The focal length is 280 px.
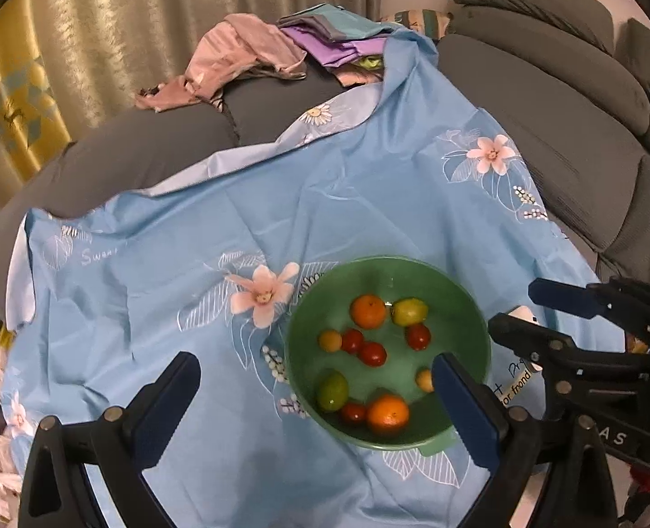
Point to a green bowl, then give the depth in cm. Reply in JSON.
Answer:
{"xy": [387, 263], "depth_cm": 31.1}

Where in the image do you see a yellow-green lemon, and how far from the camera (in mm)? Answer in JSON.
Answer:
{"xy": [410, 310], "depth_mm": 314}

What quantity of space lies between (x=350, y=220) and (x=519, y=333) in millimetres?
359

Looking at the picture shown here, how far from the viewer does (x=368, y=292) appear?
0.336 m

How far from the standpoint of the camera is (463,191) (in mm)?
513

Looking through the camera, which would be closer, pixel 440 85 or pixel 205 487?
pixel 205 487

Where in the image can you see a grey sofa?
[568, 129]

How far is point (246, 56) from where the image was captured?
42.0 cm

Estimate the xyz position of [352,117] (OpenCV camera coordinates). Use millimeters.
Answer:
(60, -313, 535)

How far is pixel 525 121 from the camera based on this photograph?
467 millimetres

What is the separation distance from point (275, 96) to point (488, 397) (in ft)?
2.036

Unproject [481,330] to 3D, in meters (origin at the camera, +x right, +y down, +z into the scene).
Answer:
(0.161, 0.067, 0.246)

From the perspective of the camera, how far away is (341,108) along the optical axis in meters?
0.523

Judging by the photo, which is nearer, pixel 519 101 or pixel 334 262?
pixel 334 262

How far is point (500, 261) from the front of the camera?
0.400 meters

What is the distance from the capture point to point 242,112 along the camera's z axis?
506 mm

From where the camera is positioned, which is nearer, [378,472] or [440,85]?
[378,472]

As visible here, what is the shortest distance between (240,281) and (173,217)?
261 mm

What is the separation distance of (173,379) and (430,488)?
0.287 meters

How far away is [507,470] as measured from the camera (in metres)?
0.040
